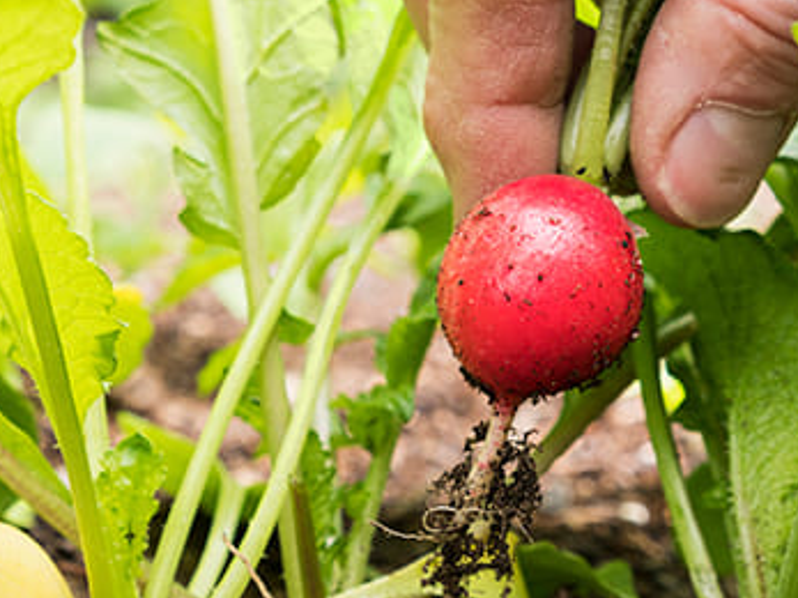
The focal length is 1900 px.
please estimate depth for the red radish
I need it in cm. Number only. 23.8
how wide is the red radish, more than 6 centimeters? True or false? false
How far is the green stem at pixel x=263, y=334 from where the picture was taken? I need it in cm. Number only. 27.0
